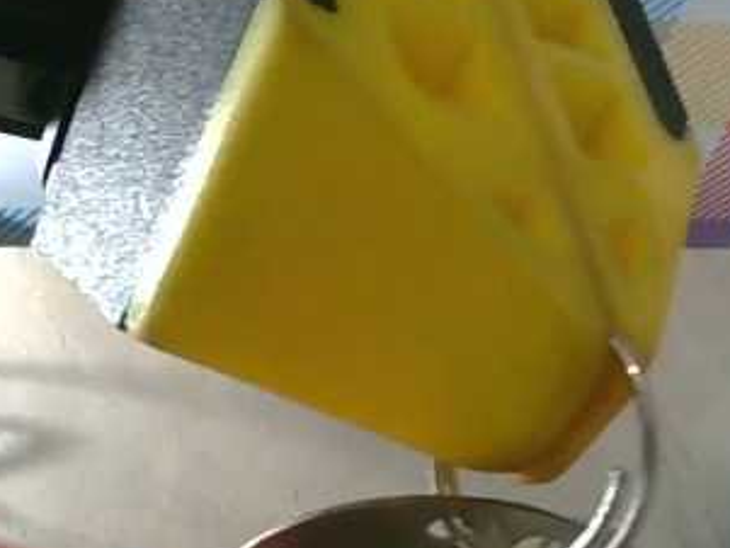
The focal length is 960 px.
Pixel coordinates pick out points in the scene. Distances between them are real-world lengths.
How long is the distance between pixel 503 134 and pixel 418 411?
23mm

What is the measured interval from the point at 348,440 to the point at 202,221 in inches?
20.51

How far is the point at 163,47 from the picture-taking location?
0.092 meters

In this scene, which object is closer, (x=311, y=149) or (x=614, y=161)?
(x=311, y=149)

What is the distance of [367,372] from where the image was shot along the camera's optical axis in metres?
0.081

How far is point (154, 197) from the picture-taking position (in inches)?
3.44

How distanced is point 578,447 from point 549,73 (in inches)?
1.36

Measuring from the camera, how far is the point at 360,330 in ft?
0.262

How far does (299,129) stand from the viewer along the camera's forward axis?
0.247 feet

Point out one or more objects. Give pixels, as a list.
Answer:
- keyring (629,447)

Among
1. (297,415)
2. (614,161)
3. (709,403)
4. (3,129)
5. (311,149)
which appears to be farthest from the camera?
(709,403)

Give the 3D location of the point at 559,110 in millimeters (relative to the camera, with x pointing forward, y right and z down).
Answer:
(89, 16, -14)

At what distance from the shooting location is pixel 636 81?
4.00 inches

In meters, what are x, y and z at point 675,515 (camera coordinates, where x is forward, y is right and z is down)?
(0.599, 0.186, 0.148)

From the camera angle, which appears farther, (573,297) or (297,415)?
(297,415)

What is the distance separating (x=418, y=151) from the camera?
0.075m

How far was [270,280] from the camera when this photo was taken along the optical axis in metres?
0.080
